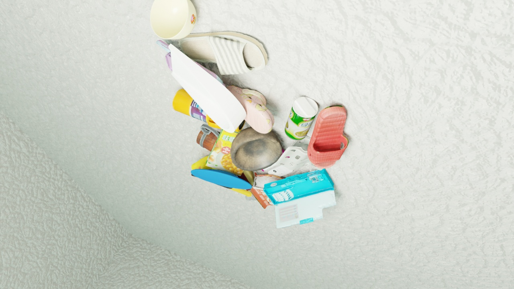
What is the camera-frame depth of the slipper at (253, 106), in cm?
104.2
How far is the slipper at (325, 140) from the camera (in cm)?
99.9
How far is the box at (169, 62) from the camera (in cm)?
103.9
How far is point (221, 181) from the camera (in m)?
1.464
